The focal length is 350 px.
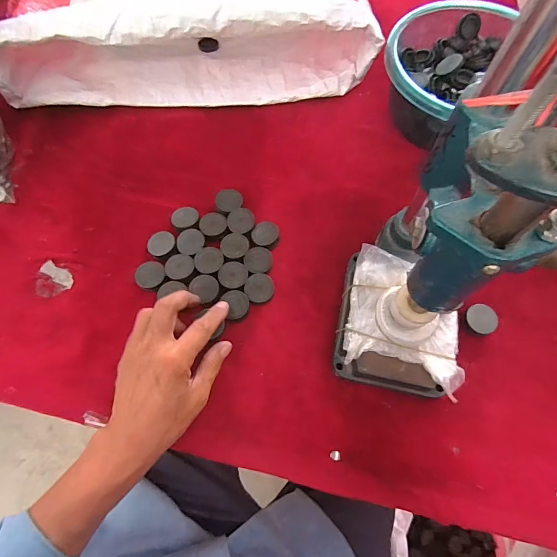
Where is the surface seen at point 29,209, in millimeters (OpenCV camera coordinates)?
(-319, -89, 453)

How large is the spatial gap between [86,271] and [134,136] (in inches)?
7.83

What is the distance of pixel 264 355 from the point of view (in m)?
0.378

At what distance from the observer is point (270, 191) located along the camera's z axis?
0.459 meters

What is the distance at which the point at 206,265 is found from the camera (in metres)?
0.404

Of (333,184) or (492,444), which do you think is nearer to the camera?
(492,444)

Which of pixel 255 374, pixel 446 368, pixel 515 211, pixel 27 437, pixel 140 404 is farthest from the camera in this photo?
pixel 27 437

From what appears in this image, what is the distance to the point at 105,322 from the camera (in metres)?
0.390

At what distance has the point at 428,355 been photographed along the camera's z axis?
344 millimetres

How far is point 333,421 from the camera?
0.355m

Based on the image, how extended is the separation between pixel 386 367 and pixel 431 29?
1.526ft

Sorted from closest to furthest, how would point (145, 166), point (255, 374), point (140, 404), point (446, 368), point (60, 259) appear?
point (140, 404) → point (446, 368) → point (255, 374) → point (60, 259) → point (145, 166)

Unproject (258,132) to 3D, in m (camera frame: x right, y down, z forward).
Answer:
(-0.028, -0.206, 0.498)

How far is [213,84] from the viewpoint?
0.510 metres

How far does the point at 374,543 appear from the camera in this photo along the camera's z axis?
503mm

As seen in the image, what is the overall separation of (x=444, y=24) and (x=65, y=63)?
0.535 m

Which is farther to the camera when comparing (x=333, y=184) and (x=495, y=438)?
(x=333, y=184)

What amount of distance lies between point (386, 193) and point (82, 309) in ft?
1.264

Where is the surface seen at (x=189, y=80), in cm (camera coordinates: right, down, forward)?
(-12.8, -28.4, 50.6)

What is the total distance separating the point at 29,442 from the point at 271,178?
1.092m

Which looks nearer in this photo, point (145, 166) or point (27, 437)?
point (145, 166)

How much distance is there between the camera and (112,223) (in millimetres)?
434

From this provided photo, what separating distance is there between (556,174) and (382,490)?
0.309 metres
